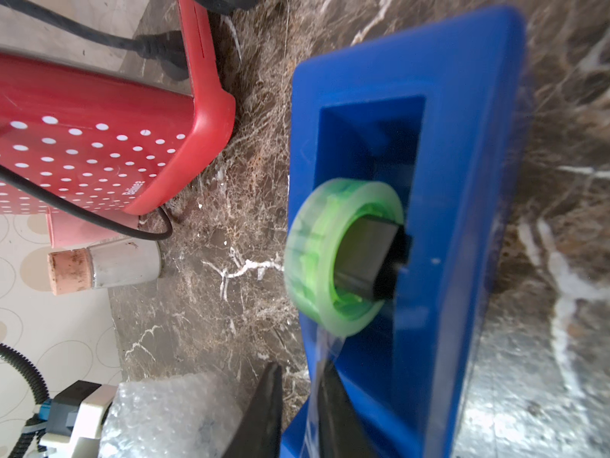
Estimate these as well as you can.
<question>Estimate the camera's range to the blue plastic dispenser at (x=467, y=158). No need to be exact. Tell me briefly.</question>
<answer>Close to 55 millimeters.</answer>
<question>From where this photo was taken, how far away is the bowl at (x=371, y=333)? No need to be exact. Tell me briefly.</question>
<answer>I don't see the bowl anywhere in the frame.</answer>
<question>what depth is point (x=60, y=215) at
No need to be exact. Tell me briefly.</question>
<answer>Point (x=60, y=215) sits about 328 millimeters away.</answer>
